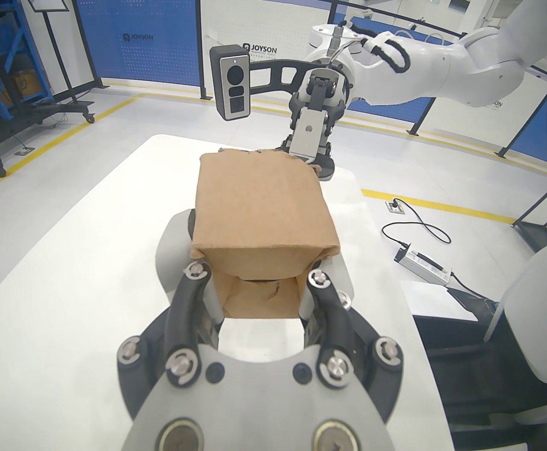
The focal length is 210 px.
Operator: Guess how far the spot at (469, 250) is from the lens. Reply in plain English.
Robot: Approximately 1.32 m.
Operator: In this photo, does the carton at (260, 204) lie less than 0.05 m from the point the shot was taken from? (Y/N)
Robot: N
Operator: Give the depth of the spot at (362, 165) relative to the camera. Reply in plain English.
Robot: The depth is 1.99 m.
